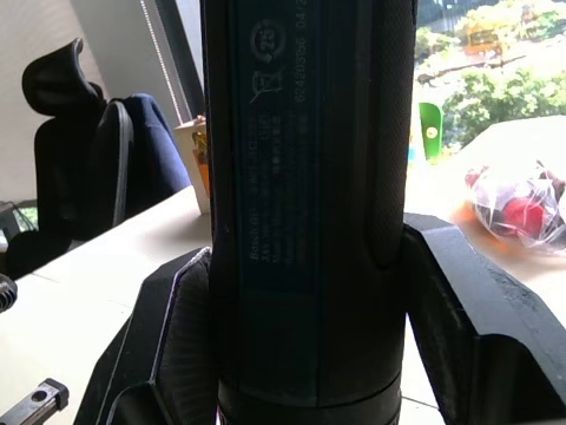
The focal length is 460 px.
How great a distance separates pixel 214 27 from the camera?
7.0 cm

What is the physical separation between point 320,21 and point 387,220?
0.03 meters

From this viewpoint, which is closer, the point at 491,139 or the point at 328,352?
the point at 328,352

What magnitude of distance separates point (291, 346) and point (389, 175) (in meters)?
0.03

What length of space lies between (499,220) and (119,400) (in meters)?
0.37

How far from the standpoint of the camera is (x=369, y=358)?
0.259 ft

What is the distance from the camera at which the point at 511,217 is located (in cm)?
36.2

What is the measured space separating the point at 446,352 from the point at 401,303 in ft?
0.05

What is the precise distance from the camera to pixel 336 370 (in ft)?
0.26

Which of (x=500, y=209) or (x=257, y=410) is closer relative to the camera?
(x=257, y=410)

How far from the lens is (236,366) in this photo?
0.08 metres

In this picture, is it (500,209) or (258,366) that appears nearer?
(258,366)

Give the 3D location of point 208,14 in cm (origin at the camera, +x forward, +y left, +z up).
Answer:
(7.0, 1.1, 3.0)

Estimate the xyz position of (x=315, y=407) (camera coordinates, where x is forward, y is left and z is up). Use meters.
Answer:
(0.079, -0.006, -0.034)

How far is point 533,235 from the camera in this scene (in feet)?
1.15

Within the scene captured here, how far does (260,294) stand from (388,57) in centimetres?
4.1

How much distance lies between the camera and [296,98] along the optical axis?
68 mm

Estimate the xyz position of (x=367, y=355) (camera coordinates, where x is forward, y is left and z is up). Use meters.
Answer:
(0.079, -0.014, -0.024)

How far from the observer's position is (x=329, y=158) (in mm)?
69

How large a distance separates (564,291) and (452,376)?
30.4 centimetres

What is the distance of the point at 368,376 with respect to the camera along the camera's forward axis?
8.0cm
